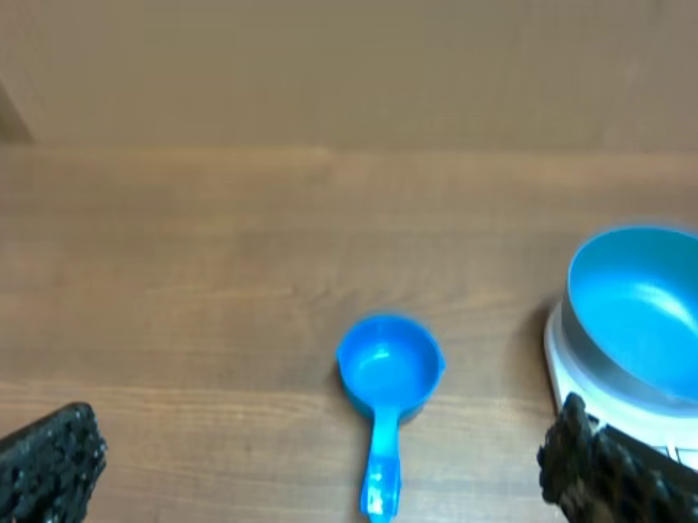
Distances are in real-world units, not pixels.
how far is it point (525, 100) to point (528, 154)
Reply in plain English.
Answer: Taking depth into account, point (525, 100) and point (528, 154) are 7 centimetres apart.
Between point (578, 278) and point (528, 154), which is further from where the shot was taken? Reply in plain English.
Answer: When point (528, 154) and point (578, 278) are compared by camera distance, the farther is point (528, 154).
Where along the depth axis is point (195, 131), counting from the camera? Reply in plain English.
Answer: Point (195, 131) lies at roughly 66 centimetres from the camera.
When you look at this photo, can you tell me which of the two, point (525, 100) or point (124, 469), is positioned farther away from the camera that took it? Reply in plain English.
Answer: For point (525, 100) versus point (124, 469), the deeper object is point (525, 100).
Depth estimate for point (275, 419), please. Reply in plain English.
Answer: Point (275, 419) appears at a camera distance of 42 centimetres.
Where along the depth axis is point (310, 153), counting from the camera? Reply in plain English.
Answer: The distance from the camera to point (310, 153) is 65 centimetres.
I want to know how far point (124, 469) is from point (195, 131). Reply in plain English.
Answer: The real-world distance between point (124, 469) and point (195, 131) is approximately 45 centimetres.
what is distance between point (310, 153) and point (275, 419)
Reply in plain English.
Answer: Point (310, 153) and point (275, 419) are 37 centimetres apart.
